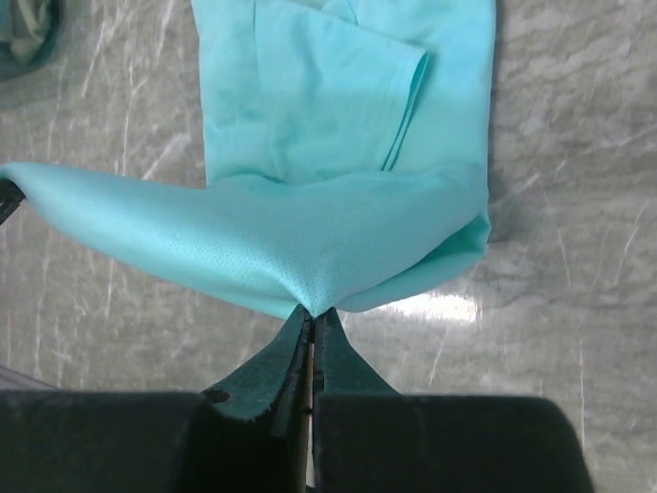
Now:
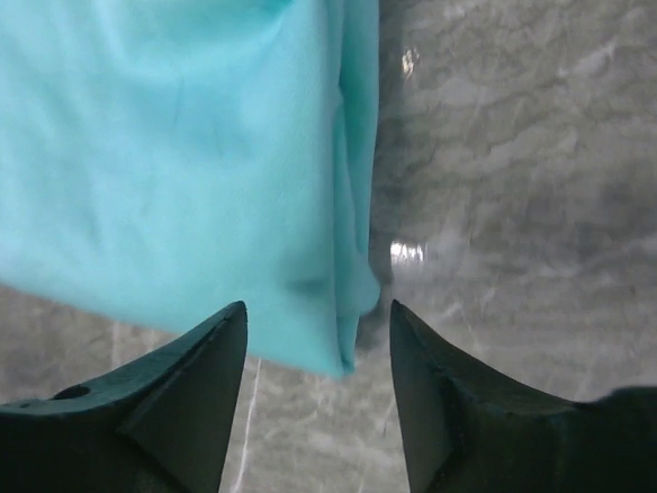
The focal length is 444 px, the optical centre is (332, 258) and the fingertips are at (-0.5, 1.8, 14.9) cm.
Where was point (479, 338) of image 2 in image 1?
[552, 201]
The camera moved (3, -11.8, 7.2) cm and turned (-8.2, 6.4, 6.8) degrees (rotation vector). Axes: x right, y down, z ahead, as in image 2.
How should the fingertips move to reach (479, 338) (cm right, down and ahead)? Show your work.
Match in image 1: (552, 201)
Lens distortion: small
Corrected for the turn = (552, 201) rotated by (8.2, -6.4, -6.8) degrees = (487, 116)
Disparity in y = 116 - 338 = -222 px
Pixels from centre = 116 - 258 = -142 px
Depth = (focal length * move down - pixels from centre * move ahead) / disparity = (444 * (-11.8) - (-142) * 7.2) / (-222) = (-5239.2 - (-1022.4)) / (-222) = -4216.8 / (-222) = 19.0 cm
Right of the camera = (x - centre x) * depth / focal length = (479 - 332) * 19.0 / 444 = 6.3 cm
Down from the camera = (y - centre y) * depth / focal length = (338 - 258) * 19.0 / 444 = 3.4 cm
Offset = (right, down, depth) - fingertips = (6.3, 3.4, 19.0) - (-0.5, 1.8, 14.9) = (6.8, 1.6, 4.1) cm
Between the fingers? no
